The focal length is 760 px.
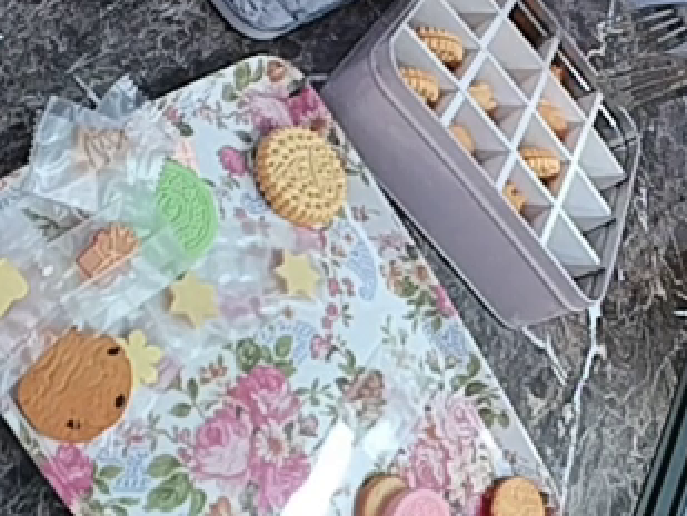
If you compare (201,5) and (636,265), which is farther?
(636,265)

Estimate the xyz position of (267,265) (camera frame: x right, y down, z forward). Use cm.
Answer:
(-3.3, 0.3, 33.4)

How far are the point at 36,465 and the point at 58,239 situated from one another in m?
0.082

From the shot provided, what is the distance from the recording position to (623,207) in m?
0.447

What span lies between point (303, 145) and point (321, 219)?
3.6cm

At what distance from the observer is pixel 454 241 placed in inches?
15.92

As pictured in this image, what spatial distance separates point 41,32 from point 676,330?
1.673 feet

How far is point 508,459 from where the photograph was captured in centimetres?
39.7

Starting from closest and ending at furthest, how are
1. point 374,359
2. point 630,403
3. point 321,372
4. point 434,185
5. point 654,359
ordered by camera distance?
1. point 321,372
2. point 374,359
3. point 434,185
4. point 630,403
5. point 654,359

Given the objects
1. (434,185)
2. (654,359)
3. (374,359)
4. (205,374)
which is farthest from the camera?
(654,359)

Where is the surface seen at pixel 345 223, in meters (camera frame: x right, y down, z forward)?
(0.001, -0.017, 0.374)

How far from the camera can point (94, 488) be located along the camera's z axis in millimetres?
255

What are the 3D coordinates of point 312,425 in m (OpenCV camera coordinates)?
(-0.013, 0.072, 0.322)

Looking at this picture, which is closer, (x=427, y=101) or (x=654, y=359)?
(x=427, y=101)

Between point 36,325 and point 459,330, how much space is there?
21.6 centimetres

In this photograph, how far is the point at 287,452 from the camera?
0.311 m

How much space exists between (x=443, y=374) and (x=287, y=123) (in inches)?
5.80

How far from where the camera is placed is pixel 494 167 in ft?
1.302

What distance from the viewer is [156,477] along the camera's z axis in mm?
271

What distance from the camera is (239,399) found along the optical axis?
0.304 metres

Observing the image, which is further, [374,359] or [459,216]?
[459,216]

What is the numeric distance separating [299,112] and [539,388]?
0.696 feet

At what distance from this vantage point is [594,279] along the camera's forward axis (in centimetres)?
42.6
